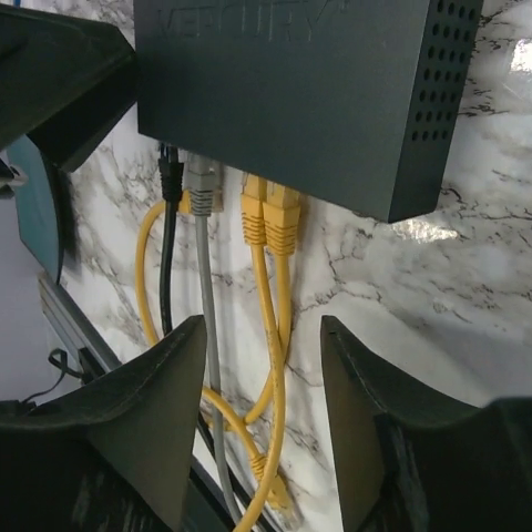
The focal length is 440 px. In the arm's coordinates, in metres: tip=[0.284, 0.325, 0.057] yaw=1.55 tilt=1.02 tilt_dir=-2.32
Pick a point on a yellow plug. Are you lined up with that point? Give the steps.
Yellow plug: at (280, 205)
Going straight down, the gripper lands at: (344, 299)
Offset right in the picture ≈ -0.017 m
Offset up in the picture ≈ 0.037 m
Picture right, in the arm's axes = (cos(yaw), sin(yaw)) = (cos(1.55), sin(1.55)) = (0.021, 1.000)
Picture up, in the arm's axes = (-sin(yaw), cos(yaw)) = (-1.000, 0.021)
Move = offset right * picture right + offset up * picture up = -0.017 * (0.021, 1.000) + 0.037 * (-1.000, 0.021) = (-0.037, -0.016) m
Target = tip + move = (0.284, 0.325) + (-0.037, -0.016) = (0.247, 0.309) m
Distance to move = sqrt((-0.037)^2 + (-0.016)^2) = 0.040 m
Lined up (within 0.02 m)? 0.040 >= 0.02, so no
